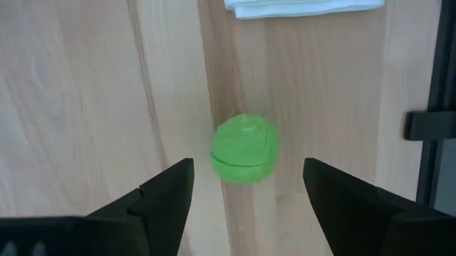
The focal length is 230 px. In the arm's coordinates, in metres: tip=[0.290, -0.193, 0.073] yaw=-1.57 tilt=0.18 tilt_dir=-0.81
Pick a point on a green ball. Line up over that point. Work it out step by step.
Green ball: at (244, 150)
Where the gripper would land: (238, 147)
Gap right in the picture ≈ 0.004 m
Gap up in the picture ≈ -0.001 m
Picture right, in the arm's axes = (cos(yaw), sin(yaw)) = (cos(-1.57), sin(-1.57)) = (0.001, -1.000)
Picture up, in the arm's axes = (-sin(yaw), cos(yaw)) = (1.000, 0.001)
Move = gap right × picture right + gap up × picture up = 0.004 × (0.001, -1.000) + (-0.001) × (1.000, 0.001) = (-0.001, -0.004) m
Goal = tip + move = (0.290, -0.193) + (-0.001, -0.004) = (0.289, -0.197) m
Distance to move = √((-0.001)² + (-0.004)²) = 0.004 m
Lined up already (within 0.02 m)? 0.004 < 0.02, so yes
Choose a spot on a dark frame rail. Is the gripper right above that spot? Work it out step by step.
Dark frame rail: at (432, 128)
Where the gripper would land: (238, 147)
Gap right in the picture ≈ 0.164 m
Gap up in the picture ≈ 0.004 m
Picture right, in the arm's axes = (cos(yaw), sin(yaw)) = (cos(-1.57), sin(-1.57)) = (0.001, -1.000)
Picture up, in the arm's axes = (-sin(yaw), cos(yaw)) = (1.000, 0.001)
Move = gap right × picture right + gap up × picture up = 0.164 × (0.001, -1.000) + 0.004 × (1.000, 0.001) = (0.004, -0.164) m
Goal = tip + move = (0.290, -0.193) + (0.004, -0.164) = (0.294, -0.357) m
Distance to move = √(0.004² + (-0.164)²) = 0.164 m
Lined up (within 0.02 m)? 0.164 ≥ 0.02, so no
